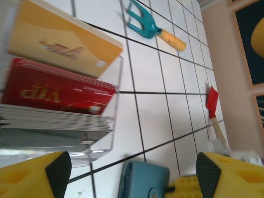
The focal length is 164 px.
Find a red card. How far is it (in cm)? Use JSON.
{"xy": [58, 93], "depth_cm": 13.6}
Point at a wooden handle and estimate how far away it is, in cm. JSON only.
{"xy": [171, 40], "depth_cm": 38.6}
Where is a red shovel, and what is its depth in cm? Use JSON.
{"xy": [212, 101], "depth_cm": 54.2}
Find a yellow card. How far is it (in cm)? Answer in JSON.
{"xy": [61, 41], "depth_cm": 13.3}
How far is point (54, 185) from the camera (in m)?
0.08
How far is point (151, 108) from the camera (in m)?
0.31
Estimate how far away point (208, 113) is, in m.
0.52
